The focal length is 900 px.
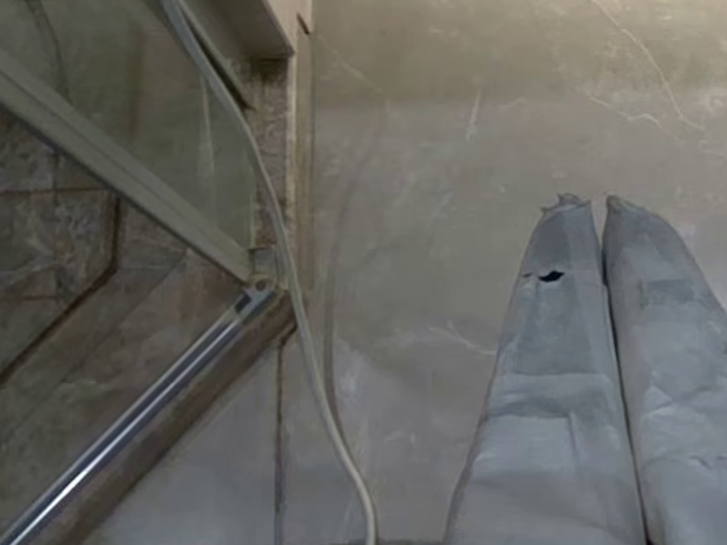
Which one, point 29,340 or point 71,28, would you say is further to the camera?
point 29,340

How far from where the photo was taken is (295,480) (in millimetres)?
599

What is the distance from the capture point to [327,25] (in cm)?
67.9

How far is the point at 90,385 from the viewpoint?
60.4 centimetres

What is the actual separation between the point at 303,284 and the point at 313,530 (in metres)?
0.16

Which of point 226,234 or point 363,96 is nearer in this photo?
point 226,234

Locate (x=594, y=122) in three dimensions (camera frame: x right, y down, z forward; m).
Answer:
(0.166, -0.107, 0.629)

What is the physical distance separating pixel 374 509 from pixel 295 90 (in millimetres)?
287

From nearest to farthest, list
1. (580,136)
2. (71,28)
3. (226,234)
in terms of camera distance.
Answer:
(71,28) → (226,234) → (580,136)

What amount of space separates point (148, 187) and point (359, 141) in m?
0.23

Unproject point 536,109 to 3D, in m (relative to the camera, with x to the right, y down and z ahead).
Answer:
(0.126, -0.117, 0.638)

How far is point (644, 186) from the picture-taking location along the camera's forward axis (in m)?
0.57

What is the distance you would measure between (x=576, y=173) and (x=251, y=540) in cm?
32.4

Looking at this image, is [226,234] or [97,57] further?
[226,234]

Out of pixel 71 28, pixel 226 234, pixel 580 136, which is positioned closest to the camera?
pixel 71 28

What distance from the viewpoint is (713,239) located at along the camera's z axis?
58.8 centimetres

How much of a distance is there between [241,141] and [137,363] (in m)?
0.15

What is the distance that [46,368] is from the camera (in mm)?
624

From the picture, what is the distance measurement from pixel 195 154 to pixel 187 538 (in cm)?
24.9

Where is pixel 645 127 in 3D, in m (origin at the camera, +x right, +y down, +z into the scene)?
(0.202, -0.103, 0.621)

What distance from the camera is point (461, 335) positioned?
0.61 meters

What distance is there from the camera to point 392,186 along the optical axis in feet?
2.10

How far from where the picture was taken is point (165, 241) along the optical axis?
625 millimetres
